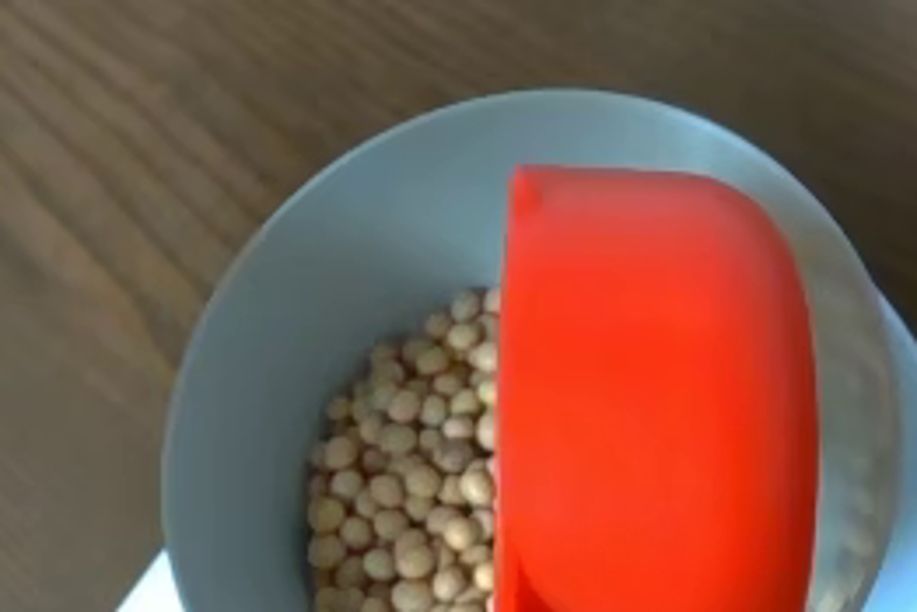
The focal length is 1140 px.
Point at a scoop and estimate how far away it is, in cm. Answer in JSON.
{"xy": [652, 403], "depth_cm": 9.8}
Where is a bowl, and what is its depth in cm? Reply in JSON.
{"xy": [383, 239], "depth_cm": 21.3}
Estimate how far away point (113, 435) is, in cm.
30.3
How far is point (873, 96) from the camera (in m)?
0.26
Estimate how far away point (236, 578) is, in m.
0.20
